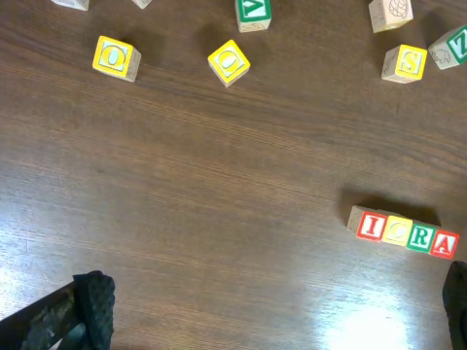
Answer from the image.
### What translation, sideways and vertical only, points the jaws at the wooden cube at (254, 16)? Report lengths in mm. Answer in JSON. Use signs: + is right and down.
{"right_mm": -14, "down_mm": -77}

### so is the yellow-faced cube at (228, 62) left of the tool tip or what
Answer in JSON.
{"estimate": true}

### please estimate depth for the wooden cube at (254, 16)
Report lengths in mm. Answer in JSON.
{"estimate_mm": 300}

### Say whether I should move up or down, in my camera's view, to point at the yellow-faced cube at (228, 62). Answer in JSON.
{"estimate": "up"}

